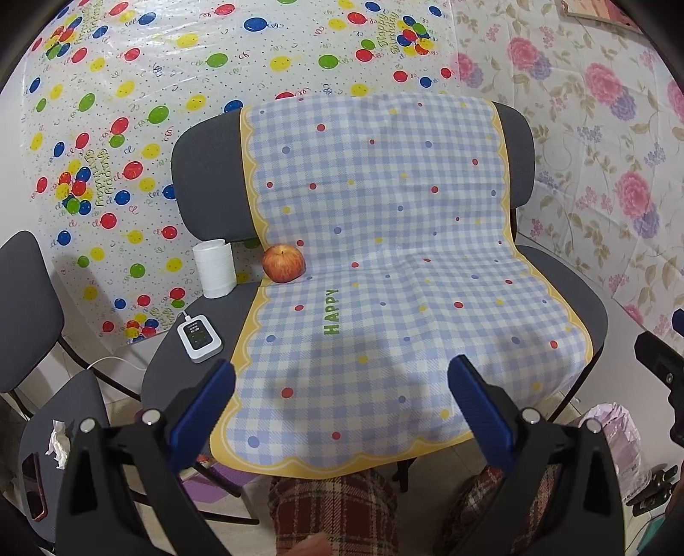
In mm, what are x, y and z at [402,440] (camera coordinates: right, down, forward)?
(75, 184, 276)

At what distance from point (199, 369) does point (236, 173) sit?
368 mm

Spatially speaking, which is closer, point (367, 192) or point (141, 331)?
point (367, 192)

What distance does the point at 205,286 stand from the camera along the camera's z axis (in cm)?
48.7

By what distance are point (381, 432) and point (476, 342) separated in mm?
180

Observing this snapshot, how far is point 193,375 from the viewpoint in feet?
1.100

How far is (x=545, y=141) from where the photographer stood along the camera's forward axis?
47.5 cm

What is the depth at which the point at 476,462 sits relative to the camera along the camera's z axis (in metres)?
0.555

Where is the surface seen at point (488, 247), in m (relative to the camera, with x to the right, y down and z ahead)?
(0.346, -0.096, 0.543)

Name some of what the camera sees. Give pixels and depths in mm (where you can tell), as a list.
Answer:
- crumpled white tissue [58,443]
- main chair [569,299]
- apple [283,263]: 494 mm
- pink bag [616,436]
- checked cloth [385,256]: 546 mm

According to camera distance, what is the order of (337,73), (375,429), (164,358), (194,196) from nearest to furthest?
(375,429)
(164,358)
(194,196)
(337,73)

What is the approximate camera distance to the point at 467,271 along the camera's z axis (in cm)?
48.0

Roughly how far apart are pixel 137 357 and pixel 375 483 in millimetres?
869

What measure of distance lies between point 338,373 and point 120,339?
0.800 metres

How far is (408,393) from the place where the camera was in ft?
0.947

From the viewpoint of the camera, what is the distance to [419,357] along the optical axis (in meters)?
0.319

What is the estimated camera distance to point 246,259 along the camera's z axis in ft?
2.316
